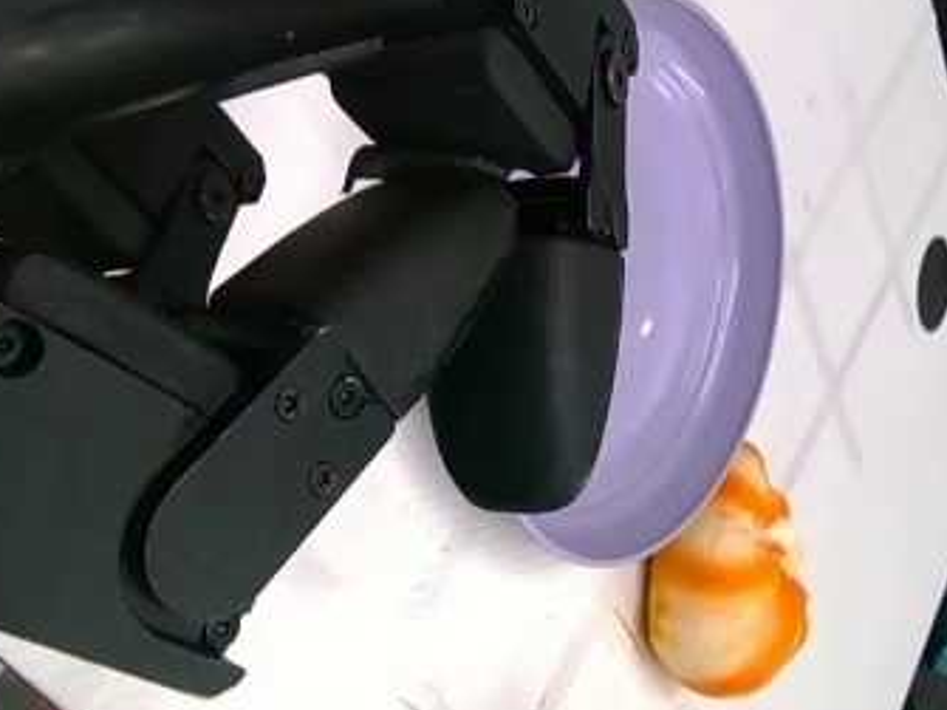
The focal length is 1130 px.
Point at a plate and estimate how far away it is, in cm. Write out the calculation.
Position in the image: (702, 176)
Edges: (623, 562), (724, 34)
Apparent span = sqrt((724 - 623)**2 + (562 - 34)**2) = 538 px
Physical span ~ 20.2 cm
Depth = focal length * physical span / apparent span = 1130 * 20.2 / 538 = 42.4 cm
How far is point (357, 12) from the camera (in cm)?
8.9
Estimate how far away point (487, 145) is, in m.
0.136
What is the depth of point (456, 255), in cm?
12.5
